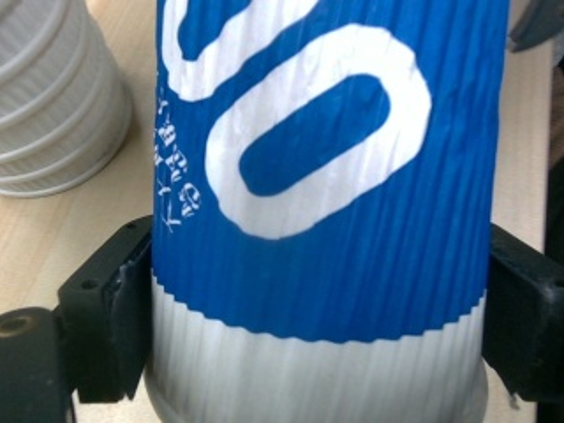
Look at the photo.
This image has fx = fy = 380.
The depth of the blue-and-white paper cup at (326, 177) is 4.7 cm.
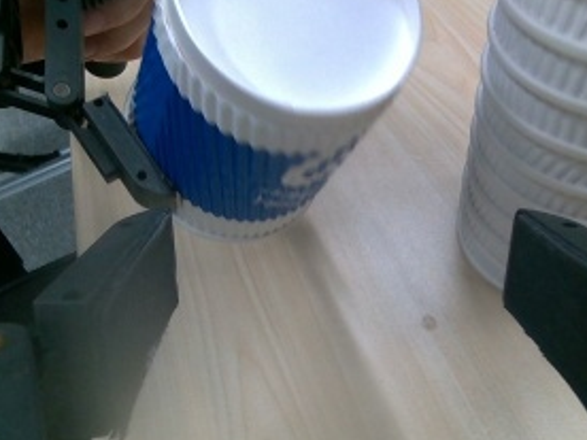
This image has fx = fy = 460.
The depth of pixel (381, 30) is 10.1 cm.
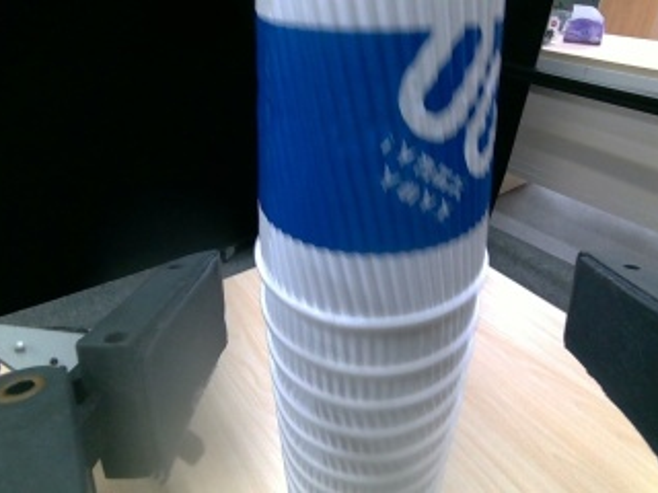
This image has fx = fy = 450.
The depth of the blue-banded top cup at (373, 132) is 9.7 cm.
